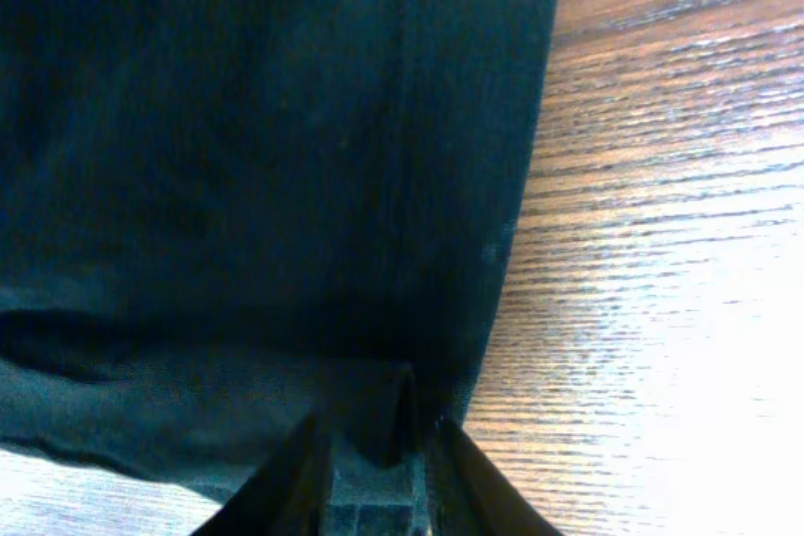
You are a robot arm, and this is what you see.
**What lateral offset separates the black fabric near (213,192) from the gripper's fingertips?
1) right by 3.3 centimeters
2) left by 3.3 centimeters**
2)

**How much more must the gripper move forward for its fingers to be level with the black fabric?**
2.3 centimeters

**I want to point straight at the black fabric. In my camera view, up or down?
1) up
2) down**
1)

